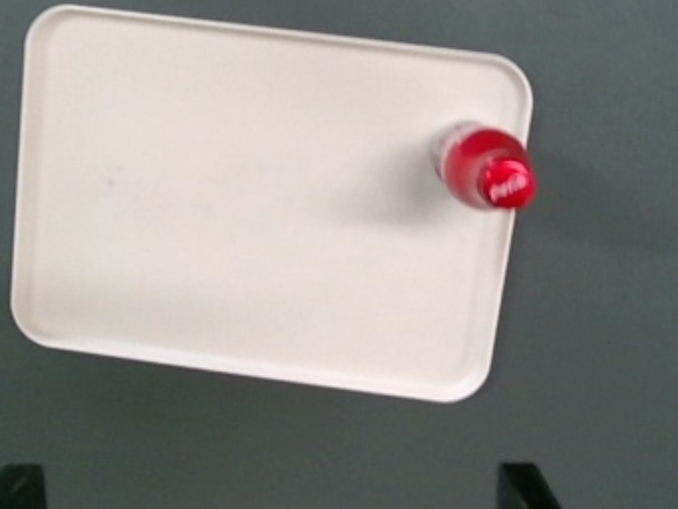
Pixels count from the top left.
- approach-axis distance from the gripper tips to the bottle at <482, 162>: 311 millimeters
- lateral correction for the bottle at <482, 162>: 110 millimeters to the right
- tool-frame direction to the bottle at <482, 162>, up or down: up
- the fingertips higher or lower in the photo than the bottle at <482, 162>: lower
